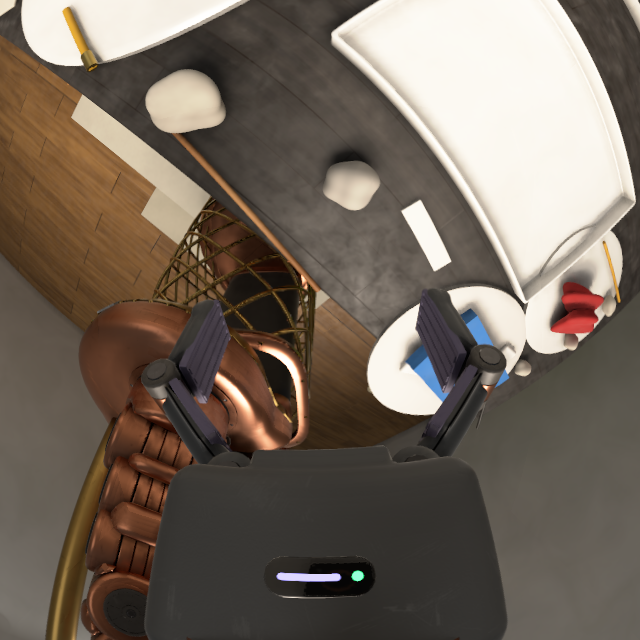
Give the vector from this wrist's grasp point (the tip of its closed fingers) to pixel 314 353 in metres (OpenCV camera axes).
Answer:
(-0.033, 0.199, 1.510)

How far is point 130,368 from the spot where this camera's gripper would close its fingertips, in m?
0.347

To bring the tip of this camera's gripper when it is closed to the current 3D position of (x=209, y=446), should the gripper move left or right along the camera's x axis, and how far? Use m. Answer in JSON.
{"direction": "left", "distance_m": 0.034}

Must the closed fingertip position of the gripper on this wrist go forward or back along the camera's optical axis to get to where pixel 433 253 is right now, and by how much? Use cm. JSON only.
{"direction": "forward", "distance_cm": 34.6}

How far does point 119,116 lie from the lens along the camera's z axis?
1.039ft

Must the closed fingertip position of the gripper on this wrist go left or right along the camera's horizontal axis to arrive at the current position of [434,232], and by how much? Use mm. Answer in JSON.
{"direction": "right", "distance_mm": 203}

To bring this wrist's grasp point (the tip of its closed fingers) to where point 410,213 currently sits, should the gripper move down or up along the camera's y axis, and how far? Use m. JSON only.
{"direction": "up", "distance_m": 0.177}

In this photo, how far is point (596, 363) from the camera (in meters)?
1.220

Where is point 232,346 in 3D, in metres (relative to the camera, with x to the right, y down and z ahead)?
(-0.121, 0.037, 0.379)

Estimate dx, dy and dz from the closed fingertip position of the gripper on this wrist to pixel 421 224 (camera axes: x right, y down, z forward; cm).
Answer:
(17.6, -16.2, 31.4)

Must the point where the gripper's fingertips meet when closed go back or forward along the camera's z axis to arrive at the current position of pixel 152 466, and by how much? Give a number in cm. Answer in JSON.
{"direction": "forward", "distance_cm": 11.1}

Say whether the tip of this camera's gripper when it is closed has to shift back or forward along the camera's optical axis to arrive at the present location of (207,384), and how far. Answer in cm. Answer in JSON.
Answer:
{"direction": "back", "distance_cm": 2.4}

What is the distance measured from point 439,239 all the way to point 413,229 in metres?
0.055

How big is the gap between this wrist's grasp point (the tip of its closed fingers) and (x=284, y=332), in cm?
35.2

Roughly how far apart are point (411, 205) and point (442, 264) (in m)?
0.134

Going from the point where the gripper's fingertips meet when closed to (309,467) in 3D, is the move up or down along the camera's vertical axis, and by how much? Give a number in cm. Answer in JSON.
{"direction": "down", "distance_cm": 3.6}

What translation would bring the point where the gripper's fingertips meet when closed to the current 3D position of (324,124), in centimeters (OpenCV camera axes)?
(0.6, -29.6, 22.5)

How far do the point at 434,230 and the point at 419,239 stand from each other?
0.107 feet

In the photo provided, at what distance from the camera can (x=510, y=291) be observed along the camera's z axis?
536 mm

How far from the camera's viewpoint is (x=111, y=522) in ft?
0.600
